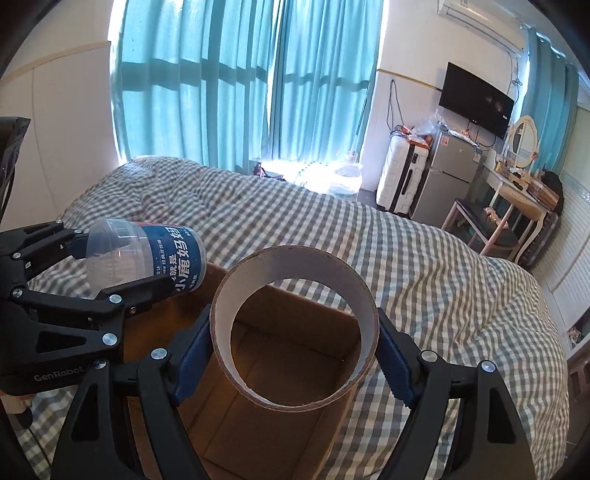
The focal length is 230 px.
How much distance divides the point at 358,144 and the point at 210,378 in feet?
7.096

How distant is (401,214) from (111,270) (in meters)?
1.921

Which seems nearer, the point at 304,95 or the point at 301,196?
the point at 301,196

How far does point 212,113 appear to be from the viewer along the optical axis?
118.9 cm

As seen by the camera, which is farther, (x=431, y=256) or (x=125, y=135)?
(x=125, y=135)

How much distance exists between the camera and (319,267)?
0.122m

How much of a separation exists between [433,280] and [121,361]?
38.5 cm

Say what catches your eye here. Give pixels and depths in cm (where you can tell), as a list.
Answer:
- cardboard ring (295, 275)
- cardboard box (280, 373): 22.0 cm
- jar (148, 259): 12.0 cm
- bed stand teal curtains (236, 81): 123.9 cm

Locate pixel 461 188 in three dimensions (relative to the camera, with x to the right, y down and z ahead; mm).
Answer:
(1325, -467, 1412)

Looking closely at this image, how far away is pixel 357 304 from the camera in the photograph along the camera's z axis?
10.9cm

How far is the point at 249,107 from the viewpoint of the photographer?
1.524m

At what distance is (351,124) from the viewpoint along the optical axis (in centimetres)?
186.9

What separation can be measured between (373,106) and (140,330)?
2.124m

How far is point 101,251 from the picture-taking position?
0.099m

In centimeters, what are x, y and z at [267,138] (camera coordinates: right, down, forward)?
(-27.0, -105.6, 202.2)

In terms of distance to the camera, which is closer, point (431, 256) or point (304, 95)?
point (431, 256)

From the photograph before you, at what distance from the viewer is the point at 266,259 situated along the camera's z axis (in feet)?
0.395

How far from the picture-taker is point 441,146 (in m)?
1.294
